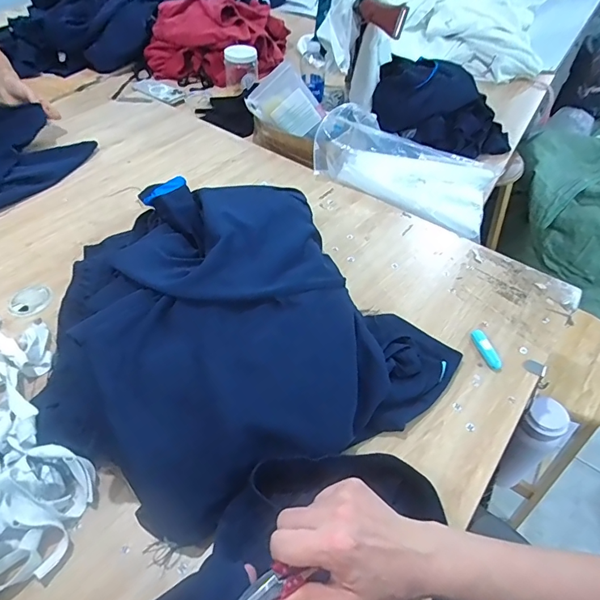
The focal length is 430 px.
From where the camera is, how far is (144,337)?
18.58 inches

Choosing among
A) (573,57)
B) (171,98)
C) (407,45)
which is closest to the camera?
(171,98)

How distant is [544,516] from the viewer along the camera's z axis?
3.900ft

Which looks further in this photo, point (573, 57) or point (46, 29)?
point (573, 57)

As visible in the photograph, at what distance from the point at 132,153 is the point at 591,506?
1517mm

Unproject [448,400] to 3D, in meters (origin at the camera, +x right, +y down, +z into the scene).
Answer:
(0.205, 0.139, 0.589)

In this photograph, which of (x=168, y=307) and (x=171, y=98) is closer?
(x=168, y=307)

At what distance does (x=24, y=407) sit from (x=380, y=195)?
710 mm

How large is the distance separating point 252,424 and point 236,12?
1258 mm

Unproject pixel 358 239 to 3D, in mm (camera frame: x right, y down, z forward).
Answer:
(108, -112, 792)

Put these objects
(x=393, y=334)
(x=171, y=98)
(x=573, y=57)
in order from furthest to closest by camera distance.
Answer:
(x=573, y=57) → (x=171, y=98) → (x=393, y=334)

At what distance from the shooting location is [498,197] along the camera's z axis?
4.342 feet

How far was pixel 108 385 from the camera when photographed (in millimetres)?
444

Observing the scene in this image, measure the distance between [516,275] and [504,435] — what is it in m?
0.306

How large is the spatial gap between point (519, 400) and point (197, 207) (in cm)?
53.7

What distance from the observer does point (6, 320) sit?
0.657 meters

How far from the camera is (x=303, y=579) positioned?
292mm

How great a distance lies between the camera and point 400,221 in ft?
2.743

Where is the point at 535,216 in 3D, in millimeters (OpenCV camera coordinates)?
(803, -284, 1459)

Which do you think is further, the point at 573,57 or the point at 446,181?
the point at 573,57

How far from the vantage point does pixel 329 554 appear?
0.282m

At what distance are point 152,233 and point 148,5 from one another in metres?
1.106

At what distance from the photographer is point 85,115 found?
106.6cm
